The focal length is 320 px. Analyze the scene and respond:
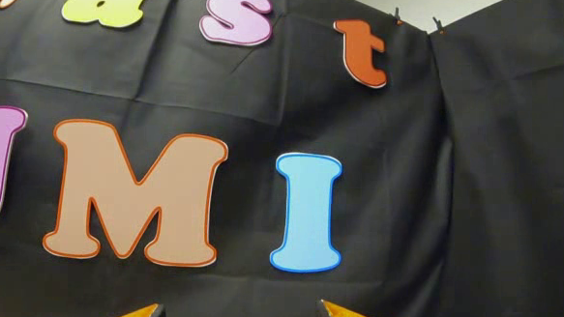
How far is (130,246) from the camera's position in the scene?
0.510 meters

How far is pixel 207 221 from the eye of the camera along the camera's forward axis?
577mm

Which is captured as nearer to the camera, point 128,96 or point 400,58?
point 128,96

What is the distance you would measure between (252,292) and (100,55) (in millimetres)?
674

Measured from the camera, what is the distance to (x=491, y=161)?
30.38 inches

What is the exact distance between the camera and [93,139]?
1.702 feet

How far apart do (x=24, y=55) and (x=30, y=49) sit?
0.022 meters

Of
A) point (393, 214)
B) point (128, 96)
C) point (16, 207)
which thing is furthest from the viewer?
point (393, 214)

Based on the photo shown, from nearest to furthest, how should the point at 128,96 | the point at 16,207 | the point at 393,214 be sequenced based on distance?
the point at 16,207, the point at 128,96, the point at 393,214

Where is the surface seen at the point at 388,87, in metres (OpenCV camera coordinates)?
(0.321, -0.239, 0.864)

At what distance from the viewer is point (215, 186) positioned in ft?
1.966

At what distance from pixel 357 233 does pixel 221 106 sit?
17.65 inches

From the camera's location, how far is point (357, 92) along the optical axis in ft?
2.630

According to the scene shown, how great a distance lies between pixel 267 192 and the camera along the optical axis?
0.636 meters

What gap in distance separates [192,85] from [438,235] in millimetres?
803

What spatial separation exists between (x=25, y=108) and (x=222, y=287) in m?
0.599

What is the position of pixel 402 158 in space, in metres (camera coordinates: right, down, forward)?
(0.333, -0.001, 0.803)

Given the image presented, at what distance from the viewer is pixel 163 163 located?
1.856 ft

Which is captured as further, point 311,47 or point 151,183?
point 311,47

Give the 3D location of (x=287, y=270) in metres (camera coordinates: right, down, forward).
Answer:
(0.017, 0.263, 0.607)

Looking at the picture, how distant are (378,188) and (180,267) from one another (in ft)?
1.675

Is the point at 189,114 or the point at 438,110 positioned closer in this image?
the point at 189,114

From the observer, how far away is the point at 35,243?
1.439 feet
